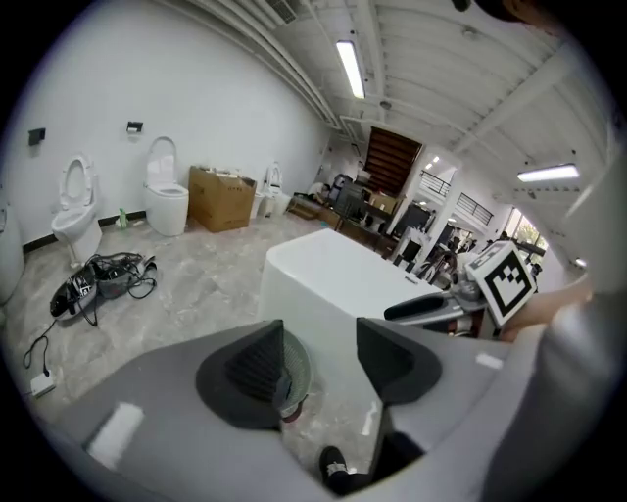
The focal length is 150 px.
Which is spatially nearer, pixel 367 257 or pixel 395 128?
pixel 367 257

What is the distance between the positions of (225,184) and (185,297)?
1161 mm

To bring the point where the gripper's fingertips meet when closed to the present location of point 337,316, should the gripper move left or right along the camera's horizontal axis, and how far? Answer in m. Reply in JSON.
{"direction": "right", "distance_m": 0.061}

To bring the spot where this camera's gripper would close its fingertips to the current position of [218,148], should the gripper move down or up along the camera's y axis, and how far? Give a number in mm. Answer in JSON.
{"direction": "up", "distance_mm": 1494}

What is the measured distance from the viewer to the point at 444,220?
2.459 m

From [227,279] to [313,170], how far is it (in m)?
4.147

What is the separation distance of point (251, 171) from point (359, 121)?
8.533 feet

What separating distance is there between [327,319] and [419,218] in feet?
11.292

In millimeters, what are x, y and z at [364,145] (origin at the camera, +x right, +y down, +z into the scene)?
(1567, -3374, 4038)

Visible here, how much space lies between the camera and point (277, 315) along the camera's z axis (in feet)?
1.933

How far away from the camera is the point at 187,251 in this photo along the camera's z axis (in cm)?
109.6

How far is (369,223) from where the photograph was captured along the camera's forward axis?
135.38 inches

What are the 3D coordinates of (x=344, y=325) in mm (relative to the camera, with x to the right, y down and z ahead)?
(93, 246, 451)

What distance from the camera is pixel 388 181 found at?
407.2cm

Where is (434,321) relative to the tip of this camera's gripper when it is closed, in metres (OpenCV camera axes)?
(0.124, 0.026, 0.020)

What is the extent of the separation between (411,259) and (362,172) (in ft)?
7.610

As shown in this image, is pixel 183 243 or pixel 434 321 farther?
pixel 183 243

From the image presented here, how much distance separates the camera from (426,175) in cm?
604.1

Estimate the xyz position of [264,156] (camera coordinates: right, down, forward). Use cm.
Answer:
(-96.5, -174.5, 238.5)

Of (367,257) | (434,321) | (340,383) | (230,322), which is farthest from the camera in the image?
(367,257)

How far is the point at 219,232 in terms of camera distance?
156.3 centimetres

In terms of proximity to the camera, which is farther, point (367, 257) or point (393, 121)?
point (393, 121)

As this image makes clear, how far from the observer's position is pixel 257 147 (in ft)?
7.056

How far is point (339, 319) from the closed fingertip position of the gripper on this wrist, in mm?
389

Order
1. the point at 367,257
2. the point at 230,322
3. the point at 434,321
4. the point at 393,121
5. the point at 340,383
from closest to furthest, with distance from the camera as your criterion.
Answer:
the point at 434,321 < the point at 340,383 < the point at 230,322 < the point at 367,257 < the point at 393,121

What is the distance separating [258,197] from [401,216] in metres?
3.082

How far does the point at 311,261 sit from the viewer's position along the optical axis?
66.0 centimetres
